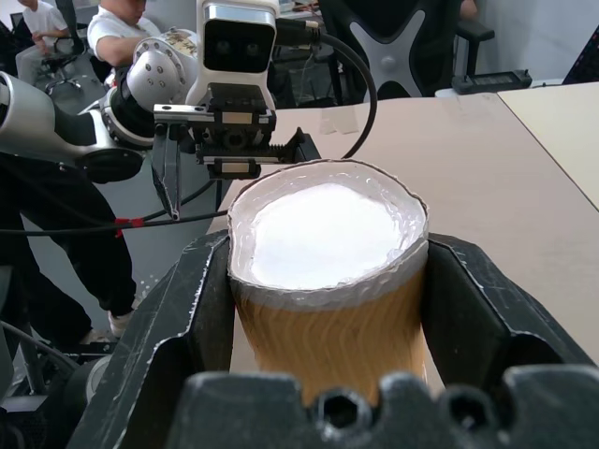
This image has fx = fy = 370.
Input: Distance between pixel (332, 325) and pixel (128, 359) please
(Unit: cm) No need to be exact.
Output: Close to 4 centimetres.
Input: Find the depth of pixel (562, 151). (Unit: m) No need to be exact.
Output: Estimated at 0.43 metres.
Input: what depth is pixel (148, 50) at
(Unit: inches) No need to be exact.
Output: Roughly 12 inches.
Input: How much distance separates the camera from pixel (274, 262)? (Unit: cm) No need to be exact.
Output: It's roughly 9 centimetres from the lens.
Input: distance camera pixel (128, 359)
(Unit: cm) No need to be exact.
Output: Depth: 6 centimetres.
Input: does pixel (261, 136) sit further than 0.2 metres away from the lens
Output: yes
